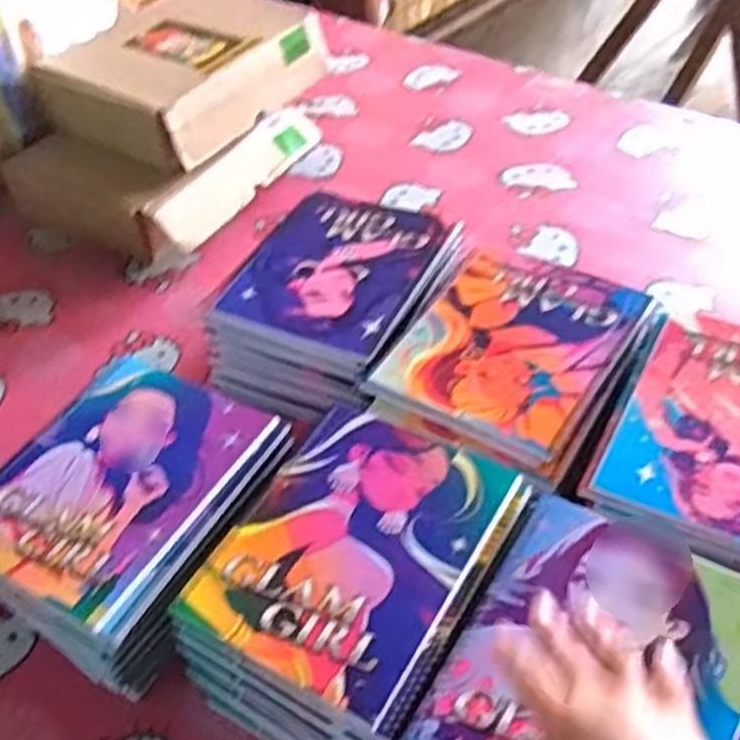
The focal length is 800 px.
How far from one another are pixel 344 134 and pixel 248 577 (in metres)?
0.720

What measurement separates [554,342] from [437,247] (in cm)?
14.8

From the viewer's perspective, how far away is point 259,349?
681 mm

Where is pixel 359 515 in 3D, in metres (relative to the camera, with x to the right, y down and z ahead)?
(-0.008, 0.096, 0.521)

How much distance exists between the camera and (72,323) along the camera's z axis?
32.20 inches

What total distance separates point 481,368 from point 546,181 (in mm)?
425

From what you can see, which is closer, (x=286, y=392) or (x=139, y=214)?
(x=286, y=392)

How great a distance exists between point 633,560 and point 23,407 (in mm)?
543

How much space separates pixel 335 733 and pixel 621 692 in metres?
0.164

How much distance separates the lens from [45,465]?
0.554 meters

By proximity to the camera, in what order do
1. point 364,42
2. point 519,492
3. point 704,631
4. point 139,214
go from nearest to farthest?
point 704,631 < point 519,492 < point 139,214 < point 364,42

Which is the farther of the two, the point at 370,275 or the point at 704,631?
the point at 370,275

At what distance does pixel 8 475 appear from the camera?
546mm

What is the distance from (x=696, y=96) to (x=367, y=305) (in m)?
1.889

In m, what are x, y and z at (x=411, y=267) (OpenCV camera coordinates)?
(0.035, -0.087, 0.703)

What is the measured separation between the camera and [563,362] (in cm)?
62.1

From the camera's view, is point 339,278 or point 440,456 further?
point 339,278

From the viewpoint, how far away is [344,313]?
0.665m

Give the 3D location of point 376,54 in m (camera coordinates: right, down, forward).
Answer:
(0.007, -0.461, 1.229)

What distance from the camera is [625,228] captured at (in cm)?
90.6

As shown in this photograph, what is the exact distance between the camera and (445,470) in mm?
543

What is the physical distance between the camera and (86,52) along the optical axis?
941 millimetres

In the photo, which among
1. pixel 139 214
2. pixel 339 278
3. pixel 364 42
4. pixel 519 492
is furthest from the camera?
pixel 364 42
